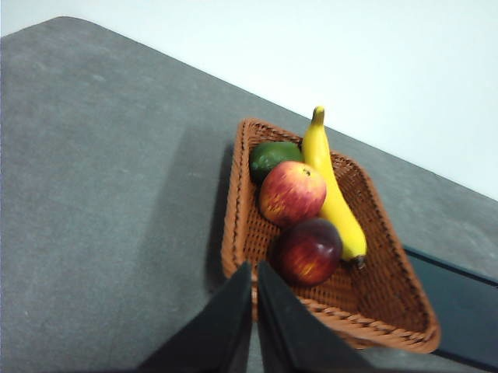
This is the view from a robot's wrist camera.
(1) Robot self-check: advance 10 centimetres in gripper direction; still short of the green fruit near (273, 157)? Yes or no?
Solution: yes
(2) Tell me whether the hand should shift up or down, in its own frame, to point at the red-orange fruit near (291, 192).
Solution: down
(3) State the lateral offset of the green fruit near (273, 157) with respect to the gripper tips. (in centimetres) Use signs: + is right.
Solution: 2.1
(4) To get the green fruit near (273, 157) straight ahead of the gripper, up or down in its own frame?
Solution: down
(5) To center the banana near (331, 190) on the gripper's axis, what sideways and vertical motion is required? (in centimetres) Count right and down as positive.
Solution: [9.2, 8.2]
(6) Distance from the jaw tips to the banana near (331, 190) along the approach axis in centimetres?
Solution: 29.3
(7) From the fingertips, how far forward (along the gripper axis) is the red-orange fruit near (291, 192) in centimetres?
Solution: 23.2
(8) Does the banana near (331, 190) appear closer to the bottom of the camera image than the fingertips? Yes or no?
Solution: no
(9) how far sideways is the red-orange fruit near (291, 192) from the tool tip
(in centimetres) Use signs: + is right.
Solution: 3.6
